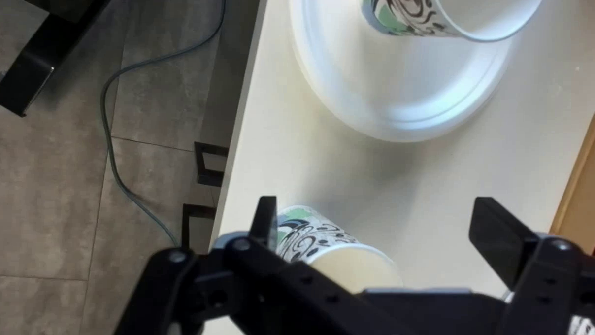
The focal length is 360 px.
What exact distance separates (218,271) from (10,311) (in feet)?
4.452

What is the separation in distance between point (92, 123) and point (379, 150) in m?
0.966

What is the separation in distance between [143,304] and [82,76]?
110.2 cm

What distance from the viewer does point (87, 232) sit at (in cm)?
110.9

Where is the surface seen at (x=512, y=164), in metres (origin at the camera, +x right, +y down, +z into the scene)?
(0.230, -0.003, 0.380)

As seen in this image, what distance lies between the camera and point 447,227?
1.239 feet

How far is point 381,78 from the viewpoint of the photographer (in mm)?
317

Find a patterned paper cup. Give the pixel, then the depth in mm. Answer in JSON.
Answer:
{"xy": [315, 237], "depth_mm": 241}

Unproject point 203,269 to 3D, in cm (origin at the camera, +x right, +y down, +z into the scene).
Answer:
(-2.9, 3.1, 11.1)

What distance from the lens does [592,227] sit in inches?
14.73

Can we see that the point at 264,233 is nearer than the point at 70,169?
Yes

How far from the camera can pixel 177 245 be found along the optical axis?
1169 millimetres

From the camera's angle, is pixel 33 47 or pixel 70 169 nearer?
pixel 33 47

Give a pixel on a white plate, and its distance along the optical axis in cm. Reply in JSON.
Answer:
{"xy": [421, 123], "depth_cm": 32.4}

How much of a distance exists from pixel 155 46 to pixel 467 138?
0.935m

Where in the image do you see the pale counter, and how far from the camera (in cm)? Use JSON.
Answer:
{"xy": [446, 183], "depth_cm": 36.5}

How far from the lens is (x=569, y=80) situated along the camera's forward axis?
0.375 m

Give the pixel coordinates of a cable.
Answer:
[108,139]

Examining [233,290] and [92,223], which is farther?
[92,223]

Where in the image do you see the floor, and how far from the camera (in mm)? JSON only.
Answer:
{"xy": [47, 197], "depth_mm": 1054}

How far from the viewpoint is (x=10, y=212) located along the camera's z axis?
1036 millimetres

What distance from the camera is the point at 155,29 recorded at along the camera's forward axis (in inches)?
40.15
